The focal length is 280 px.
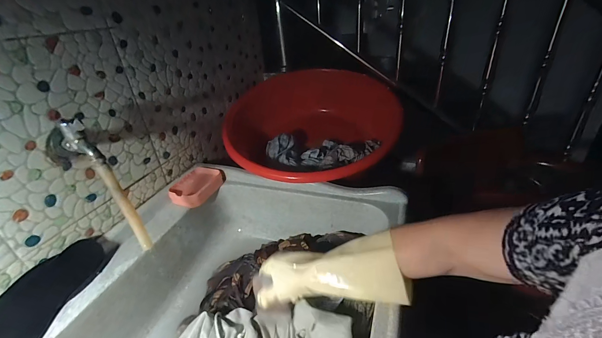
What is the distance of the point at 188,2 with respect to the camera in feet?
2.267

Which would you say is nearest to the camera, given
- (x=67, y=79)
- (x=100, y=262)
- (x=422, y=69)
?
(x=67, y=79)

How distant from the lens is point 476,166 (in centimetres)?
101.1

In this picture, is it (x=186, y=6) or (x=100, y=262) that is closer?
(x=100, y=262)

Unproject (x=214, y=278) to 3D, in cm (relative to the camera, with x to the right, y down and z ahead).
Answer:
(-20.3, 25.8, 66.0)

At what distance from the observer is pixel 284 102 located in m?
0.982

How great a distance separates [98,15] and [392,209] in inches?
26.36

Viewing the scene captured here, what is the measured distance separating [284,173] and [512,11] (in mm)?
877

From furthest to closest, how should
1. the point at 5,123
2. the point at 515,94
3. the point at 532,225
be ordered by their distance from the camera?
the point at 515,94 > the point at 5,123 > the point at 532,225

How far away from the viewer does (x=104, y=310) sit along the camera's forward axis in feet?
1.592

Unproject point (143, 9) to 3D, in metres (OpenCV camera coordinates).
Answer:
(-0.327, -0.332, 0.582)

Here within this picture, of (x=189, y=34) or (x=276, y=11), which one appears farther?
(x=276, y=11)

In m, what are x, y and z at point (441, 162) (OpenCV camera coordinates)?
(0.521, -0.024, 1.043)

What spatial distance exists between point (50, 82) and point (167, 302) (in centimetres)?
47.3

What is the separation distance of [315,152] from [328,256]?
0.425m

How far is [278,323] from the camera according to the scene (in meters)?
0.527

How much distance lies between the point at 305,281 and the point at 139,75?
20.97 inches

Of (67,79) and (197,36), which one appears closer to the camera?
(67,79)

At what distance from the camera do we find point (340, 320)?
466 mm

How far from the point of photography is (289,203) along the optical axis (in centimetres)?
69.0

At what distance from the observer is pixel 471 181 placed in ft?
3.317

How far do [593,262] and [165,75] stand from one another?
2.451 ft

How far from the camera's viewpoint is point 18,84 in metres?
0.412
